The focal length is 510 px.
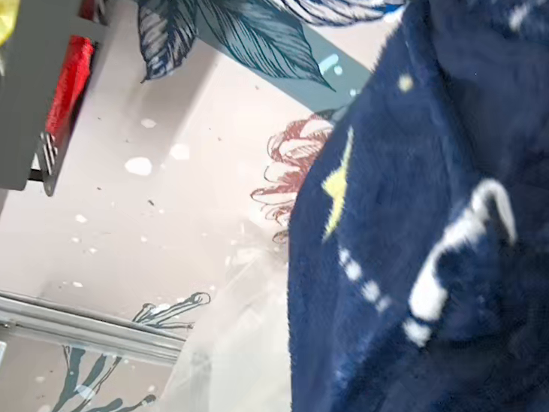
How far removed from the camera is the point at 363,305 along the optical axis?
8.20 inches

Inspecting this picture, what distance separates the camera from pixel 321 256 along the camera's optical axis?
1.106 ft

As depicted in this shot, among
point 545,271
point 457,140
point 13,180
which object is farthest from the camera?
point 13,180

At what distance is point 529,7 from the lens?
254 mm

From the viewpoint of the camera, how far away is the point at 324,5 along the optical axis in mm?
608

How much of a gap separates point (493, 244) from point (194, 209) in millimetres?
683

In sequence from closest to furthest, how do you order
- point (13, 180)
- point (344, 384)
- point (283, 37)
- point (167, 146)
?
point (344, 384) < point (13, 180) < point (283, 37) < point (167, 146)

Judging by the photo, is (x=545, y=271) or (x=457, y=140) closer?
(x=545, y=271)

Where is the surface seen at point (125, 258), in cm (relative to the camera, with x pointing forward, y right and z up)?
(87.8, -22.8, -8.5)

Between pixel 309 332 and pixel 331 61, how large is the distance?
1.315 feet

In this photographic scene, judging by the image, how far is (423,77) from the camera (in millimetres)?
258

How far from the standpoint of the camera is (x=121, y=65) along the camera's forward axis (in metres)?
0.671

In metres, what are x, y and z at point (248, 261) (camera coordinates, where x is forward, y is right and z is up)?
(0.841, -0.034, -0.086)

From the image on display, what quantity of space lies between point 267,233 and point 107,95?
28.1 cm

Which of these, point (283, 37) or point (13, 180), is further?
point (283, 37)

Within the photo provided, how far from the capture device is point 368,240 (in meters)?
0.239

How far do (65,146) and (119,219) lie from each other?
30.8 cm

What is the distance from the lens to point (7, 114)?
0.490 m

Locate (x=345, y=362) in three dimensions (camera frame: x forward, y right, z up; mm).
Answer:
(191, 28, -57)

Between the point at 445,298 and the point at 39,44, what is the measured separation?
393 millimetres

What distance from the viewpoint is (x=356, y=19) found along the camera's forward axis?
0.612 meters

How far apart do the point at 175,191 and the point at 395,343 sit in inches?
25.32

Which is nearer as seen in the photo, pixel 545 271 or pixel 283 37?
pixel 545 271
